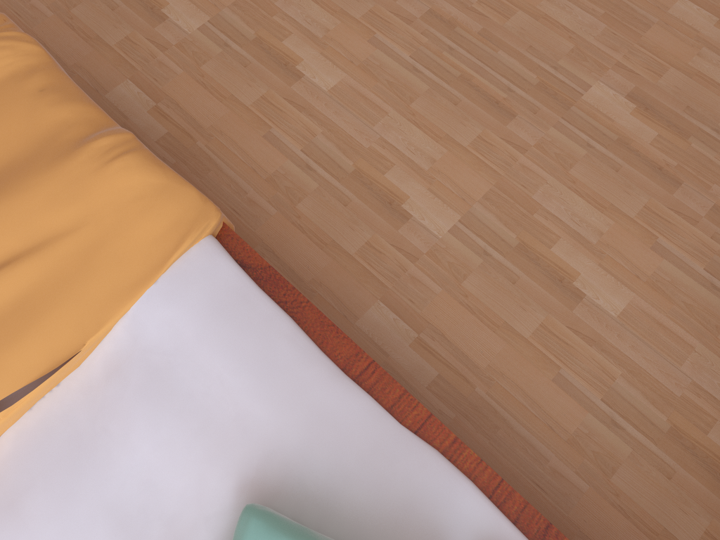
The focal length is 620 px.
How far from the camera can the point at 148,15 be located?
5.12 feet

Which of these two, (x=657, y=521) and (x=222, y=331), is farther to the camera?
(x=657, y=521)

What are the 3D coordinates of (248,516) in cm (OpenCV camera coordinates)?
(-13, 29, 74)

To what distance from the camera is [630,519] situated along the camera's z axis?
1.10 meters

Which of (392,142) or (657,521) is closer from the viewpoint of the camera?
(657,521)

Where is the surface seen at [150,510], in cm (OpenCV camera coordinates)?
(-27, 32, 82)

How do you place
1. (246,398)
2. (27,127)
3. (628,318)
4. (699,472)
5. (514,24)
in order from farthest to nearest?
1. (514,24)
2. (628,318)
3. (699,472)
4. (27,127)
5. (246,398)

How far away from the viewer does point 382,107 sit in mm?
1446

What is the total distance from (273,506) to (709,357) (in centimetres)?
90

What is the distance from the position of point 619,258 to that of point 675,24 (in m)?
0.68

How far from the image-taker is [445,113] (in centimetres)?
144

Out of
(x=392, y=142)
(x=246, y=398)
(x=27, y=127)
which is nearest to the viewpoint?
(x=246, y=398)

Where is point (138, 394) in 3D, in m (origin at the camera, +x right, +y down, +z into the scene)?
(-0.31, 0.17, 0.87)

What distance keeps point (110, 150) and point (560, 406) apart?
3.00 feet

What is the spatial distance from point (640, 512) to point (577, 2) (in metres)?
1.20

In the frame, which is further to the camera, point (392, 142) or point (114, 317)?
point (392, 142)

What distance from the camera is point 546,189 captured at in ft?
4.46

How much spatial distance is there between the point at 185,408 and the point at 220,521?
0.16 metres

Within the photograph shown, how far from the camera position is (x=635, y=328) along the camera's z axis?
1234mm

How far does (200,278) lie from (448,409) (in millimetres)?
531

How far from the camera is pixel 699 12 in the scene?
156 cm

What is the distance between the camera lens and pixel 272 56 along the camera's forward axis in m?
1.51

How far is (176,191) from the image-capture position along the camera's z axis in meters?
0.98
